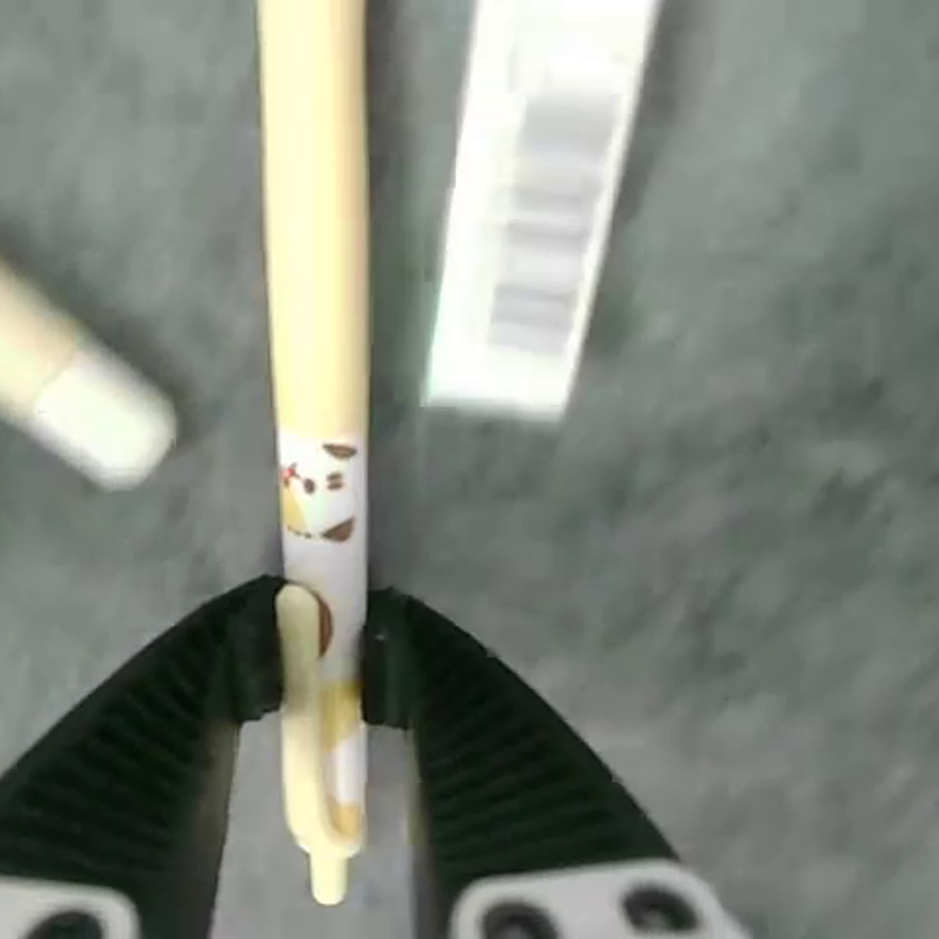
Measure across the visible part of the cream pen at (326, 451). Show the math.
Physical size ≈ 1.0 cm
Edge pixels: (279, 453), (367, 451)
Size in pixels = √((367 - 279)² + (453 - 451)²) = 88 px
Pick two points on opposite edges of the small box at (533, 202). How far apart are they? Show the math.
Physical size ≈ 1.6 cm
Edge pixels: (450, 191), (611, 213)
Size in pixels = √((611 - 450)² + (213 - 191)²) = 162 px
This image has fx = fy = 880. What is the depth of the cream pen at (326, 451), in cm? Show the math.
Distance from the camera = focal length · physical size / size in pixels = 880 · 1.0 / 88 = 10.0 cm
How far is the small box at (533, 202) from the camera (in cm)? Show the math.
Distance from the camera = focal length · physical size / size in pixels = 880 · 1.6 / 162 = 8.7 cm
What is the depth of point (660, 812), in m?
0.141
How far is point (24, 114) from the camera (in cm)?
9.7
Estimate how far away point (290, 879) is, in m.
0.148
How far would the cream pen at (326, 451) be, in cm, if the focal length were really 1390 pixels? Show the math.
Distance from the camera = focal length · physical size / size in pixels = 1390 · 1.0 / 88 = 15.8 cm
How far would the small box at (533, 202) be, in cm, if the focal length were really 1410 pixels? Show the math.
Distance from the camera = focal length · physical size / size in pixels = 1410 · 1.6 / 162 = 13.9 cm
